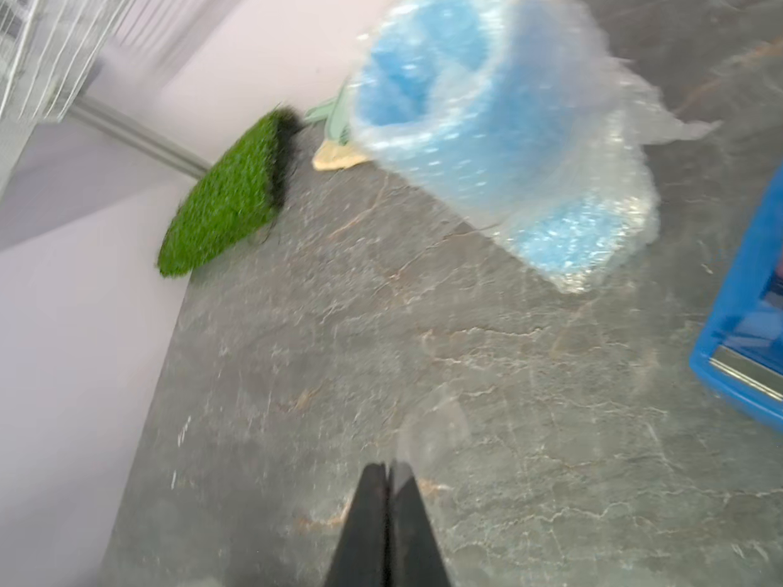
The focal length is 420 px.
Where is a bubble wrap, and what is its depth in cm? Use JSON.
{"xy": [502, 110], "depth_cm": 15.7}
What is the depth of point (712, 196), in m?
0.237
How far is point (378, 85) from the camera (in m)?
0.196
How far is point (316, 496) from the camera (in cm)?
36.6
